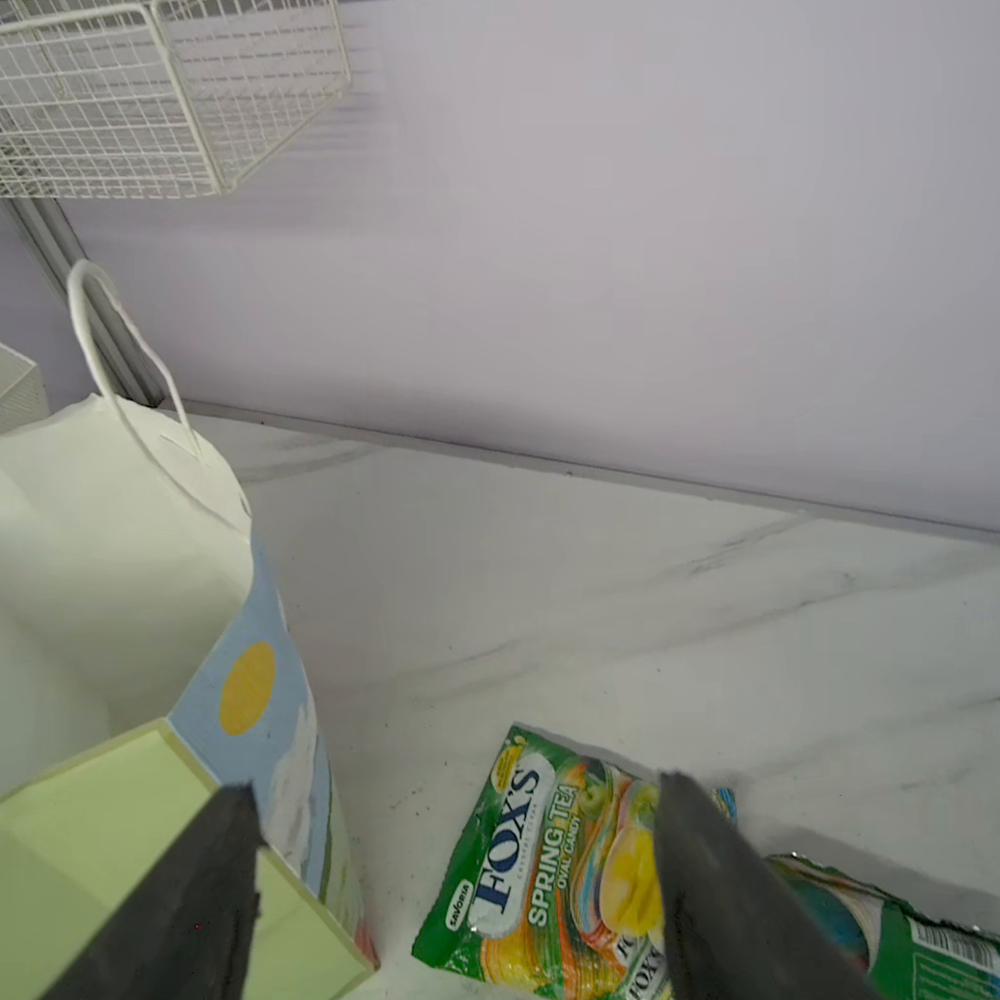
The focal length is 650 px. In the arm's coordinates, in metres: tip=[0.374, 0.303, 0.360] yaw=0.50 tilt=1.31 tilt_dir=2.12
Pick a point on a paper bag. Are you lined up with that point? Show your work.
Paper bag: pixel (12, 642)
Going straight down, the gripper lands: below the picture
Gap right in the picture ≈ -0.278 m
Gap up in the picture ≈ 0.165 m
Picture right, in the arm's axes = (cos(yaw), sin(yaw)) = (cos(0.50), sin(0.50)) = (0.878, 0.479)
Picture up, in the arm's axes = (-sin(yaw), cos(yaw)) = (-0.479, 0.878)
Move = gap right · picture right + gap up · picture up = -0.278 · (0.878, 0.479) + 0.165 · (-0.479, 0.878) = (-0.323, 0.012) m
Goal = tip + move = (0.374, 0.303) + (-0.323, 0.012) = (0.051, 0.315) m
Length of the move = √((-0.323)² + 0.012²) = 0.323 m
Lined up (within 0.02 m)? 0.323 ≥ 0.02, so no
